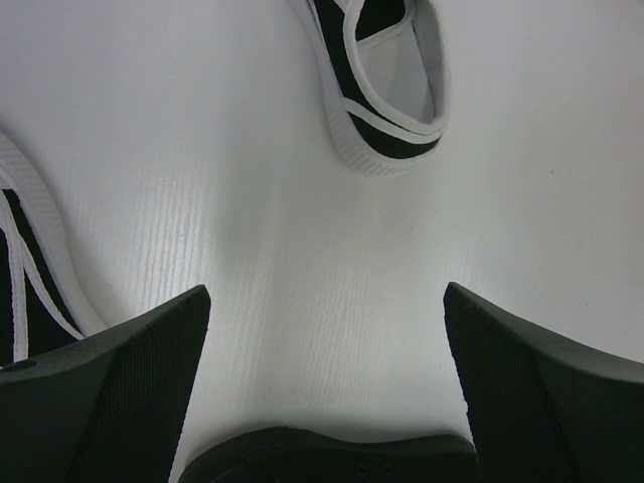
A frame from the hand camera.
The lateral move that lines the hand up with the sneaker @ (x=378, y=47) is 4cm right.
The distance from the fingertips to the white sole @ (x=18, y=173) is 22cm.
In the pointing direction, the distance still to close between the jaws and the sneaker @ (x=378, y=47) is 19cm.
